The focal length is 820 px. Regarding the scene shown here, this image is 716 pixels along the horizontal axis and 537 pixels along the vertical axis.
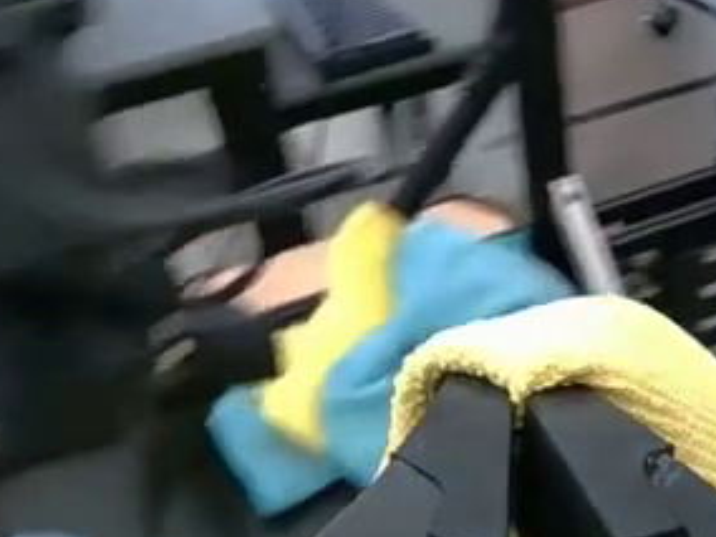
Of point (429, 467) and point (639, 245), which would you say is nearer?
point (429, 467)

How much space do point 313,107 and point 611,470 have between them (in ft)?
3.313

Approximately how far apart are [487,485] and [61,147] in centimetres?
24.4

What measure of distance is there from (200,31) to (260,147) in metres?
0.172

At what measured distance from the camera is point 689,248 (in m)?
0.747

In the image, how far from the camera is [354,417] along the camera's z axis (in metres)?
0.561

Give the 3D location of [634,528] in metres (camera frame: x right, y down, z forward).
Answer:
(0.021, 0.020, 0.060)

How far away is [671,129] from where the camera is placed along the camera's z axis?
2.481 meters

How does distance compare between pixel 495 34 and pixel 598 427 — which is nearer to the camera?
pixel 598 427

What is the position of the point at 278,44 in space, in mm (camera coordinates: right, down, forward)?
(-104, -301, 1105)

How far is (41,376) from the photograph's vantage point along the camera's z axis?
0.282 meters

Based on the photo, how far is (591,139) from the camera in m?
2.530

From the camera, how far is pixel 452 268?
587mm

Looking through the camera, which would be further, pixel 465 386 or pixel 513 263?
pixel 513 263

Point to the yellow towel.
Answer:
[679,419]

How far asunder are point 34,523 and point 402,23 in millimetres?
732

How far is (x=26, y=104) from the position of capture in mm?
268

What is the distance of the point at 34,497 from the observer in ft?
2.111
